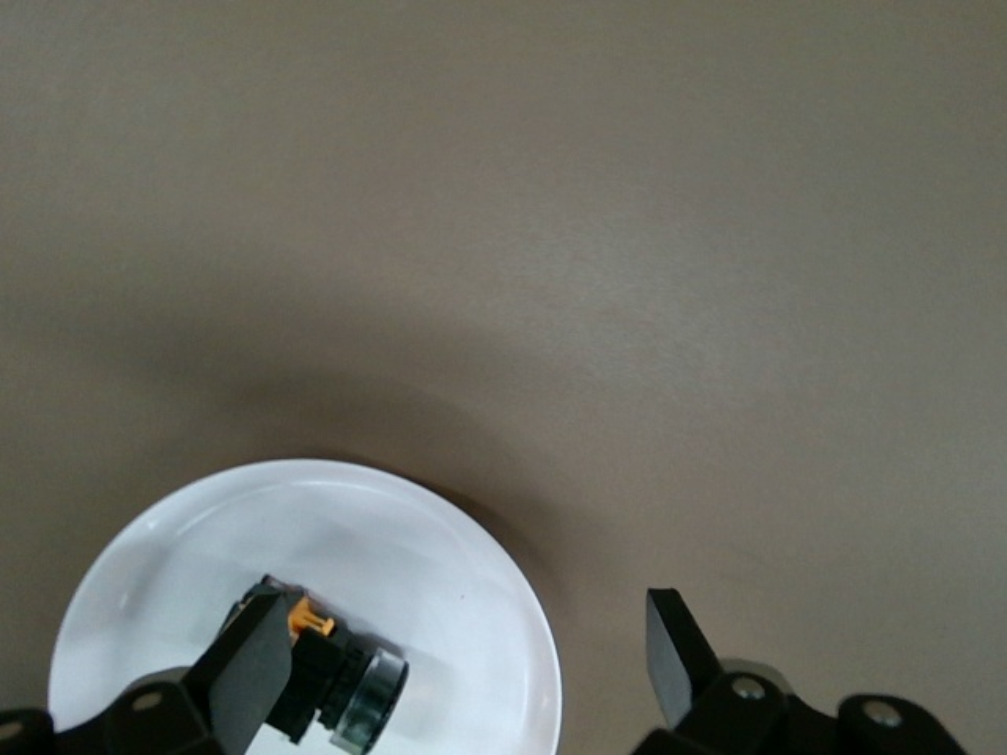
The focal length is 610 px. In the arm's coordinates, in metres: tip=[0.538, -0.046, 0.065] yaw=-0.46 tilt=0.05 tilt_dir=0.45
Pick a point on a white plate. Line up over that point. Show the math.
White plate: pixel (417, 578)
Where the gripper would land: (470, 531)
Offset right in the image ≈ -0.022 m
Offset up in the image ≈ -0.022 m
Image right, in the arm's axes = (cos(yaw), sin(yaw)) = (cos(-0.46), sin(-0.46)) = (0.896, -0.444)
Image up, in the arm's axes = (-sin(yaw), cos(yaw)) = (0.444, 0.896)
Move = offset right × image right + offset up × image up = -0.022 × (0.896, -0.444) + (-0.022) × (0.444, 0.896) = (-0.029, -0.010) m
New position = tip + move = (0.538, -0.046) + (-0.029, -0.010) = (0.509, -0.056) m
Length of the move = √((-0.029)² + (-0.010)²) = 0.031 m
Lined up before the move (within 0.02 m)? 0.031 ≥ 0.02, so no
